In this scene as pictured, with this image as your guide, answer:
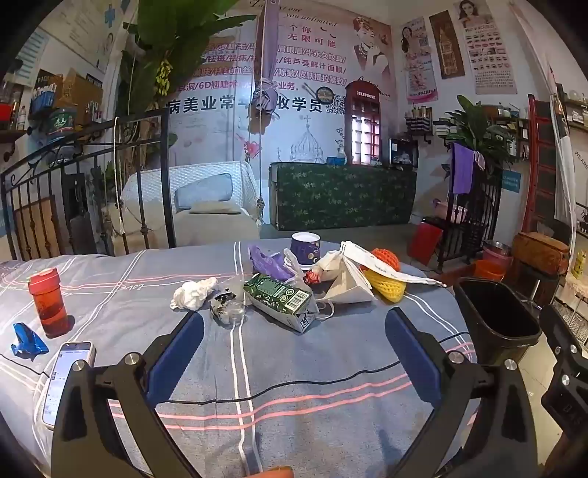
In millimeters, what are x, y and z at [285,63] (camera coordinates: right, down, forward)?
(-119, -2299, 2115)

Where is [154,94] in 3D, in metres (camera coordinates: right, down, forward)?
(-1.288, -1.401, 1.404)

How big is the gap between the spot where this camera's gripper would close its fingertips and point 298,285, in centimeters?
23.9

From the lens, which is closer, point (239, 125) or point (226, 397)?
point (226, 397)

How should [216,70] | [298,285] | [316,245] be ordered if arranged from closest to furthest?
[298,285]
[316,245]
[216,70]

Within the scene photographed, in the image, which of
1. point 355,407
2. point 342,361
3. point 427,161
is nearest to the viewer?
point 355,407

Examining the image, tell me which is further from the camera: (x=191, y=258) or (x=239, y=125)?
(x=239, y=125)

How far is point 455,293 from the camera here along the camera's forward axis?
45.0 cm

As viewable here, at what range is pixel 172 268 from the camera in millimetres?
481

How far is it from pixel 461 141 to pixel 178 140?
3043mm

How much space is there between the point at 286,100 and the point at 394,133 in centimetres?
164.3

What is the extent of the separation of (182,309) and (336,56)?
3.386 metres

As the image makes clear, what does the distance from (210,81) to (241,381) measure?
9.526 ft

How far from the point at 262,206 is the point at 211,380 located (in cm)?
131.8

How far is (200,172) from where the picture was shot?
172.4 centimetres

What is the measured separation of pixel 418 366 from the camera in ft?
0.226

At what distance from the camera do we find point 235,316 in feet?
0.996

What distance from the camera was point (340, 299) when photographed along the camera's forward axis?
1.060ft

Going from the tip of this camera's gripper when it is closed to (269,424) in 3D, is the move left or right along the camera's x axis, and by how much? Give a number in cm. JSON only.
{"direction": "left", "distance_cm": 2.2}

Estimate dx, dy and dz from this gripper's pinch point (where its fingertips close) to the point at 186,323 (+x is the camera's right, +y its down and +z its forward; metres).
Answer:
(-0.049, -0.001, -0.041)

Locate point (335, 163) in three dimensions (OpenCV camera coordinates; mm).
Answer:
(466, -967, 2449)

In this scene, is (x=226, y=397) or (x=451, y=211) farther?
(x=451, y=211)

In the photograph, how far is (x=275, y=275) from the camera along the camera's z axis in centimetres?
38.0

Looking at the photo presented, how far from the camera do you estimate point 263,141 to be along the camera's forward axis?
2.426m

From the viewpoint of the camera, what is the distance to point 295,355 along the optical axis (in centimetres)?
24.7

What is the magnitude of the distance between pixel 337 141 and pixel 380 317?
110.11 inches

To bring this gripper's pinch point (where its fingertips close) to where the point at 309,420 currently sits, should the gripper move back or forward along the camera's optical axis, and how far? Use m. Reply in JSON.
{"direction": "forward", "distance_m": 0.032}
